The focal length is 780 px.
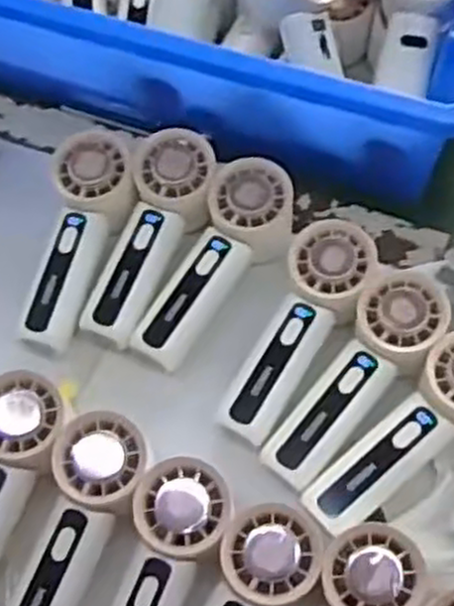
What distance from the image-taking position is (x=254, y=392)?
19.71 inches

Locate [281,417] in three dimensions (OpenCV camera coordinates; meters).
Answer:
(0.036, 0.075, 0.509)

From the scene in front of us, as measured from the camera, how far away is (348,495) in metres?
0.468

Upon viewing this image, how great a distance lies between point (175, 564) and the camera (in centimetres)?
44.4

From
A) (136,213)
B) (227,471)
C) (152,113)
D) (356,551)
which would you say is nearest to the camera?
(356,551)

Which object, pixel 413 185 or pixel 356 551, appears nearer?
pixel 356 551

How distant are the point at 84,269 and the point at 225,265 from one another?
0.328ft

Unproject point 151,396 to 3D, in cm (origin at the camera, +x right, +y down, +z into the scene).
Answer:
(-5.3, 6.5, 53.7)

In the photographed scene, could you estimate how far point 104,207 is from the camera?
22.37 inches

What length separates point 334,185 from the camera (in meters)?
0.608

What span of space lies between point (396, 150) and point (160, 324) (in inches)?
8.40

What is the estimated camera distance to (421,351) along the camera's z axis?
0.497 m

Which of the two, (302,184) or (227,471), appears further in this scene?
(302,184)

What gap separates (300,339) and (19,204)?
0.273 metres

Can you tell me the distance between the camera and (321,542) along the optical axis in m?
0.436

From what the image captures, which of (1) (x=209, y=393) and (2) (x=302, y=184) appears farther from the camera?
(2) (x=302, y=184)

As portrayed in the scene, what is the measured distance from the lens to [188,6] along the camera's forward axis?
2.086 ft

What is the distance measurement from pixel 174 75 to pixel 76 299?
18.2 centimetres

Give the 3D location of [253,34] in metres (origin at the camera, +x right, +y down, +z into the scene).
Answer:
(0.020, -0.209, 0.654)

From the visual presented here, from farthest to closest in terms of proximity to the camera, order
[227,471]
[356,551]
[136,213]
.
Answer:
[136,213] > [227,471] > [356,551]

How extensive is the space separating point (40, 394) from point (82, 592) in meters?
0.127

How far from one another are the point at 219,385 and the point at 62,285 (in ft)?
0.428

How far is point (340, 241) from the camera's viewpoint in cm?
52.9
